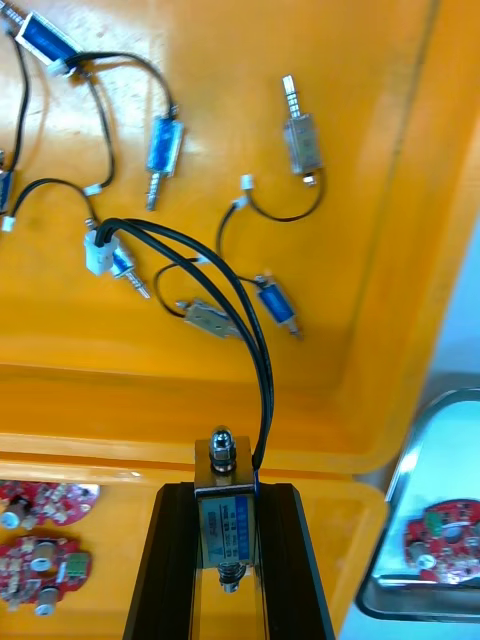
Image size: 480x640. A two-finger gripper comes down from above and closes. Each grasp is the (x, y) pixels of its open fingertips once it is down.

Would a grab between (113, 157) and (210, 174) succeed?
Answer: Yes

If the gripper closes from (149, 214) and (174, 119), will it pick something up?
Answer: No

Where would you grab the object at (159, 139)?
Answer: [[132, 149], [193, 167]]

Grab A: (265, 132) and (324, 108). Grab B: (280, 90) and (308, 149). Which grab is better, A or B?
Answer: A

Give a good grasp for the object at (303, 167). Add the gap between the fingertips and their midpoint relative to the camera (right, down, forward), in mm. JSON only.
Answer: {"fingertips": [[272, 161], [332, 143]], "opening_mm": 37, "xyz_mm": [43, -94, 234]}

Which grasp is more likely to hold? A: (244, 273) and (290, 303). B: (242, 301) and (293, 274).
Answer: B

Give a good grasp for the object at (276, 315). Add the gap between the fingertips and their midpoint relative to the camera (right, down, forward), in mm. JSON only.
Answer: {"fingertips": [[256, 319], [301, 291]], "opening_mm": 36, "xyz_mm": [33, -3, 270]}

